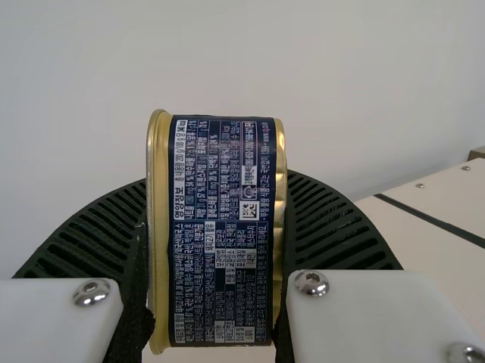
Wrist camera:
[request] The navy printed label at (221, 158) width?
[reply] 34 mm.
